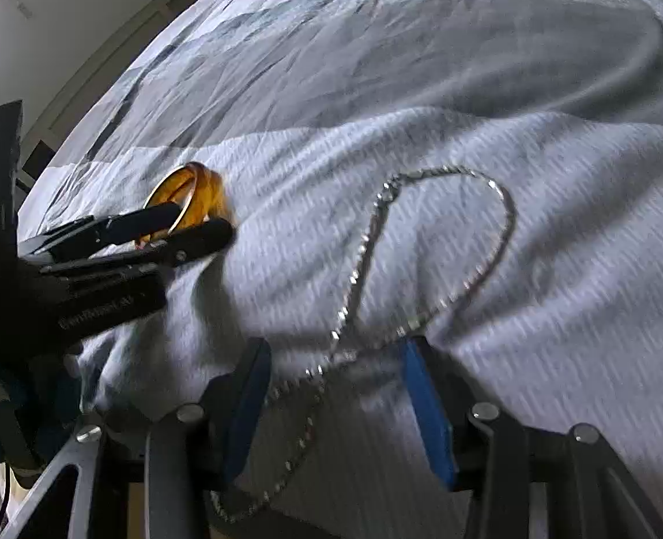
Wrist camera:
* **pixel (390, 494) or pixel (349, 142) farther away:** pixel (349, 142)
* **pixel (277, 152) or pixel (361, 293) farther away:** pixel (277, 152)
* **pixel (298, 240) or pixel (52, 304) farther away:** pixel (298, 240)
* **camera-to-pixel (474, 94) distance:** 15.0 cm
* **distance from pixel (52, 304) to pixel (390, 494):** 13.6 cm
